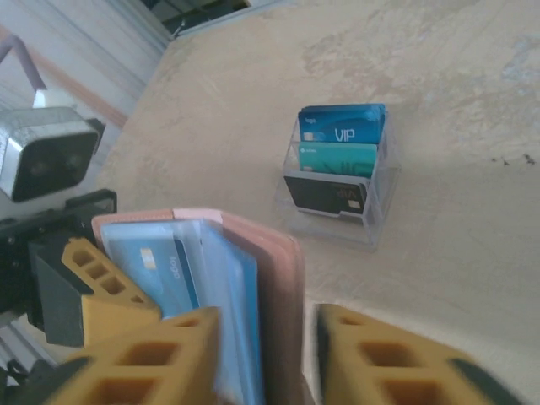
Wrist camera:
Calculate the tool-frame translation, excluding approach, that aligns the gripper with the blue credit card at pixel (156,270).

5.8 cm to the left and 3.5 cm down

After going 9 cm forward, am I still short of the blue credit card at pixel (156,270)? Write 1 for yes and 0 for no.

0

